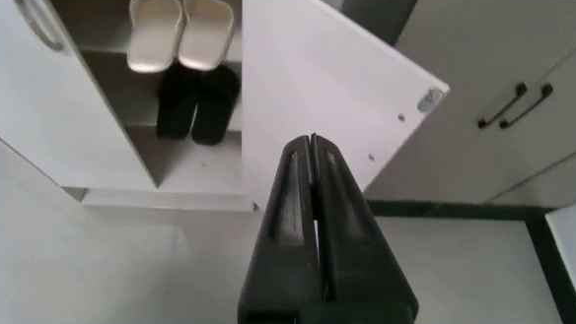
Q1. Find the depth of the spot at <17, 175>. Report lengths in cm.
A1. 109.4 cm.

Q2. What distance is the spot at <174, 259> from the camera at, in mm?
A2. 1014 mm.

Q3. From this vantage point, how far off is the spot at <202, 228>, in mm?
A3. 1058 mm.

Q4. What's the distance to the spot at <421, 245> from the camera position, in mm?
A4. 1123 mm.

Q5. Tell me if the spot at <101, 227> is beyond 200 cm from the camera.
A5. No.

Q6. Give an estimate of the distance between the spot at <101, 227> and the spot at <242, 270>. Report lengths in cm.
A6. 47.4 cm.

